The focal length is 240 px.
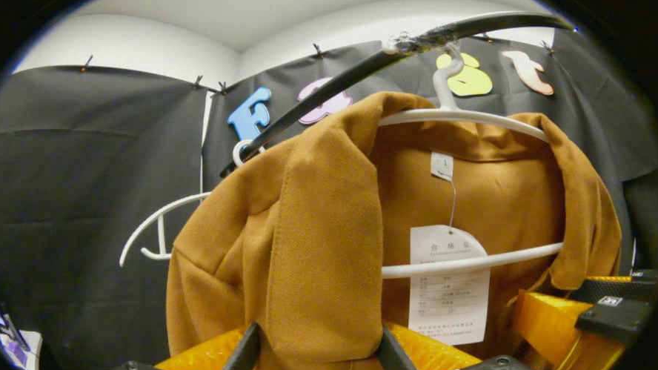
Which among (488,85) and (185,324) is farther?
(488,85)

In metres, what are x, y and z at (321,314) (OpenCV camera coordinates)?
(-0.002, 0.058, 0.081)

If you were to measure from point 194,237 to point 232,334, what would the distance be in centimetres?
6.2

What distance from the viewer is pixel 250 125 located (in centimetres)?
90.5

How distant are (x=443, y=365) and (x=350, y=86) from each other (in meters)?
0.225

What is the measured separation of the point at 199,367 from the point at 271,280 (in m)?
0.054

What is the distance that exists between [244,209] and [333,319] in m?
0.074

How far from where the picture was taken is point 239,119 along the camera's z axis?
93.7 centimetres

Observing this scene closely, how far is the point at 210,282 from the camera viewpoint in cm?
10.2

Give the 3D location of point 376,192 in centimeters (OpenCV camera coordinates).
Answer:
(2.0, 0.3, 10.1)

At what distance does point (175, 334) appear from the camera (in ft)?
0.302

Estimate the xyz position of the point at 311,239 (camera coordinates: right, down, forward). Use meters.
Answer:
(-0.007, 0.024, 0.089)

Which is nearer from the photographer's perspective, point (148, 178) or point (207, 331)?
point (207, 331)

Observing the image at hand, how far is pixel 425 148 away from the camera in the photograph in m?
0.137

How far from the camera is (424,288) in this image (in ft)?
0.373

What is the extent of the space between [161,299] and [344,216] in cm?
92.7

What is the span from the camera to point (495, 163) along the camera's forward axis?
13.1 cm

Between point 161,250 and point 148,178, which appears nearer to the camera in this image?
point 161,250

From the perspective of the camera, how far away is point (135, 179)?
681 millimetres

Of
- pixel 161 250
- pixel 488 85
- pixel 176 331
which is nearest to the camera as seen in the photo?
pixel 176 331

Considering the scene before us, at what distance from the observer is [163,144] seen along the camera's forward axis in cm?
79.7

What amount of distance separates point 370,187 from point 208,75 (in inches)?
75.29

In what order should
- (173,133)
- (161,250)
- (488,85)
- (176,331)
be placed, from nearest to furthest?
1. (176,331)
2. (161,250)
3. (488,85)
4. (173,133)
